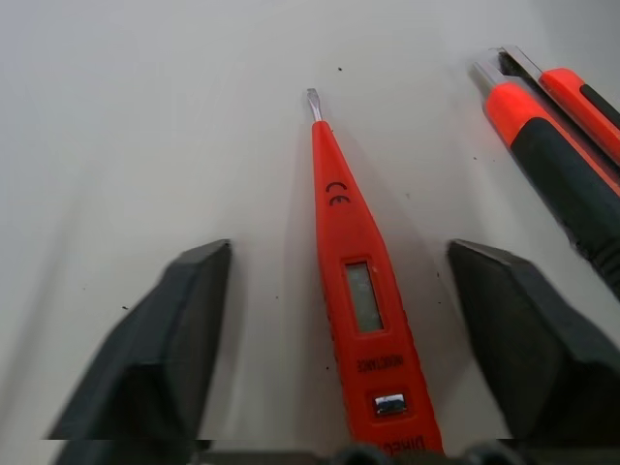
How far is the point at <479, 193> located from the small orange screwdriver at <347, 262>?
A: 3 centimetres B: 5 centimetres
Answer: B
Quick one: depth of the small orange screwdriver at <347, 262>?
A: 16 centimetres B: 9 centimetres C: 50 centimetres D: 29 centimetres
Answer: B
i need the depth for the point at <565, 232>
A: 11 centimetres B: 7 centimetres
Answer: A
Depth estimate for the point at <457, 199>, please.
A: 11 centimetres B: 21 centimetres
Answer: A
Say the depth of the point at <86, 217>.
A: 43 centimetres B: 11 centimetres C: 22 centimetres D: 85 centimetres
Answer: B
From the camera, how far is the point at <570, 272>?
A: 22 centimetres B: 10 centimetres
Answer: B
Depth to the point at <233, 236>, please.
A: 5 centimetres B: 11 centimetres C: 1 centimetre D: 3 centimetres
Answer: B
